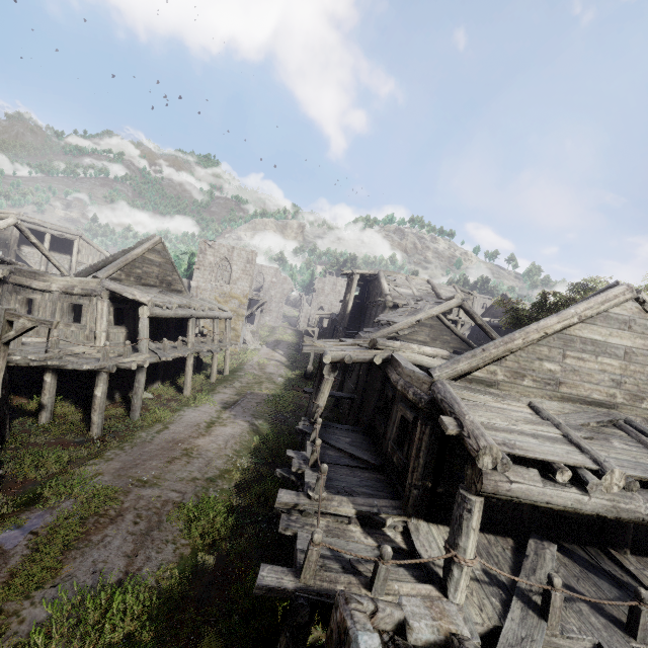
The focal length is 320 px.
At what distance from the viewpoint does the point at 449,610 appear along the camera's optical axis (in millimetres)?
3555

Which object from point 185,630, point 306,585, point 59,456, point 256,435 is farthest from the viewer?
point 256,435

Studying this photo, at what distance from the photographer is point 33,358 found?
11875 mm

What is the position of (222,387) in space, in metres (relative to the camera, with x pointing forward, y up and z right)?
(22.03, -4.30, -6.92)

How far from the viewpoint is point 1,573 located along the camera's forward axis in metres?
6.09

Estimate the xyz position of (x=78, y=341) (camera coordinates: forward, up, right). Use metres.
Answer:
(14.81, -0.81, -11.23)

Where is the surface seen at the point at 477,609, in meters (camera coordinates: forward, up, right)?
(5.33, -4.69, 2.52)

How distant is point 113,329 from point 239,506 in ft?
36.3

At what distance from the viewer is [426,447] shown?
719cm

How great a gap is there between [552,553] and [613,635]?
1.48m

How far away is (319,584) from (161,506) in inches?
228

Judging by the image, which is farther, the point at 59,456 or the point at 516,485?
the point at 59,456

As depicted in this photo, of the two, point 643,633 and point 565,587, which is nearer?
point 643,633

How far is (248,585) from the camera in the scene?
6.71 metres

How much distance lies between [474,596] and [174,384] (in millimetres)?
20165

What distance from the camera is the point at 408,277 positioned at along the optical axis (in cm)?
2942

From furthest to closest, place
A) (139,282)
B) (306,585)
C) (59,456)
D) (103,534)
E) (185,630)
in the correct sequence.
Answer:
(139,282) > (59,456) > (103,534) > (185,630) > (306,585)

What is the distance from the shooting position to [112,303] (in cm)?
1555

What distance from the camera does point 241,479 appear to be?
10977 mm

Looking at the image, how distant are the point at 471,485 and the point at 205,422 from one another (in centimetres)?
1279

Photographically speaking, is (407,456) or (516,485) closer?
(516,485)

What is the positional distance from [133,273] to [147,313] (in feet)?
12.6

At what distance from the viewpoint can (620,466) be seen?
5.71 metres
